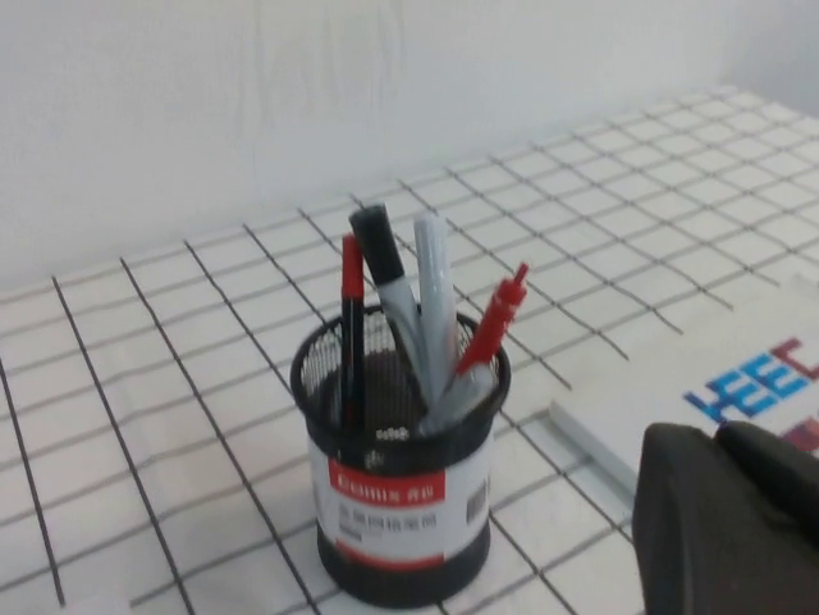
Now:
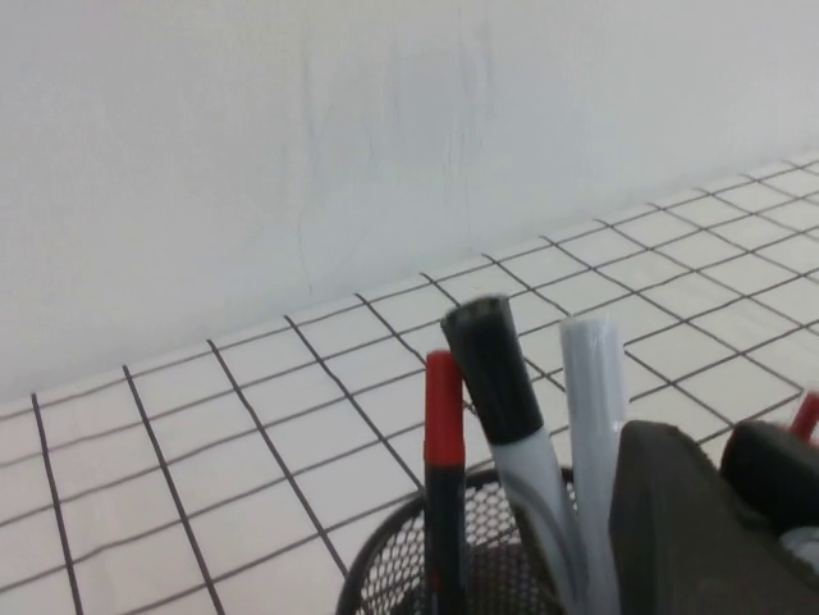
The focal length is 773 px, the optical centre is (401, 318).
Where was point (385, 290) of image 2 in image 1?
[321, 206]
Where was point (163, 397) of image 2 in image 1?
[153, 280]
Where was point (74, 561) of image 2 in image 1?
[101, 383]
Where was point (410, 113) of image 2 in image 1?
[341, 69]
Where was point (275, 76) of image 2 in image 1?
[238, 39]
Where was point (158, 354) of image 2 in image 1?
[145, 250]
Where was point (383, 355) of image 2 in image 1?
[317, 254]
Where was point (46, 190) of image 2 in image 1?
[66, 122]
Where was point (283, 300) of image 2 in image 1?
[241, 211]
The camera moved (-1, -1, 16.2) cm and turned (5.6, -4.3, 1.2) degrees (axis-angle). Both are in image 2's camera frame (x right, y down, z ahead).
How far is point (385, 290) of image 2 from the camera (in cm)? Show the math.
Same point in image 1: (321, 206)
Lens distortion: small
With the camera's turn undone = (321, 206) rotated by (-5.6, 4.3, -1.2) degrees = (378, 284)
Parallax in x = 378 - 385 = -7 px, too small to triangulate
Estimated depth ≈ 51.3 cm
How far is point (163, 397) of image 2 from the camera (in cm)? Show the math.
Same point in image 1: (153, 280)
Lens distortion: small
With the camera's turn undone = (153, 280) rotated by (-5.6, 4.3, -1.2) degrees = (216, 360)
Parallax in x = 216 - 163 = 53 px
Pixels from centre = 216 - 401 = -185 px
Depth = (focal length × move right - pixels from centre × move ahead) / parallax = (773 × (-1) - (-185) × 16.2) / 53 = (-773 - (-2997)) / 53 = 2224 / 53 = 42.0 cm
